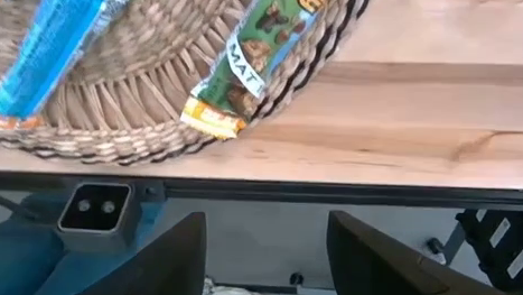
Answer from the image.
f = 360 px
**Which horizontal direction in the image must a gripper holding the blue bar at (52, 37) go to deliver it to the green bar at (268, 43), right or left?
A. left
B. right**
B

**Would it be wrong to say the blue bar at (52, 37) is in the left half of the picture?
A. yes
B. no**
B

